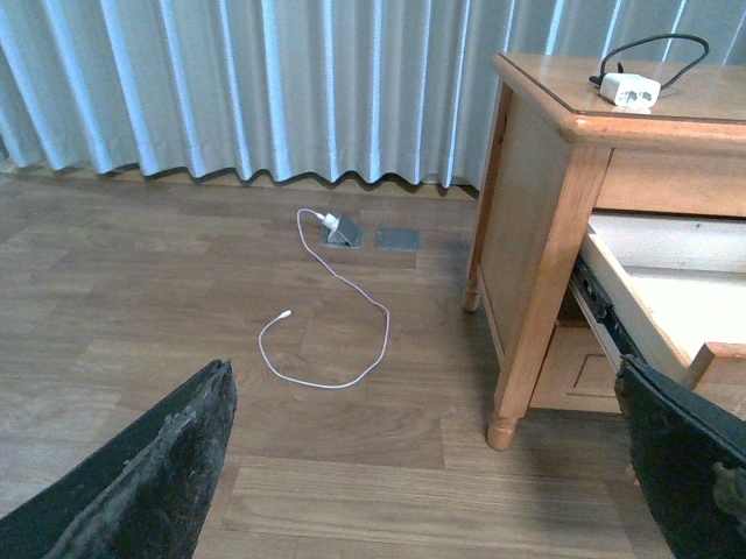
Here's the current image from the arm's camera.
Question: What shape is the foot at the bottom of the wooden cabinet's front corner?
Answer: Rounded, like a turned knob

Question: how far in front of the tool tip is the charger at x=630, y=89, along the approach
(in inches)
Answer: About 15.1 inches

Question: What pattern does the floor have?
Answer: The floor has a wood-grain plank pattern.

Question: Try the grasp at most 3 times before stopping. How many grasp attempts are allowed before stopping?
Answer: 3 attempts

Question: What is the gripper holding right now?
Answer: The gripper isn't holding anything.

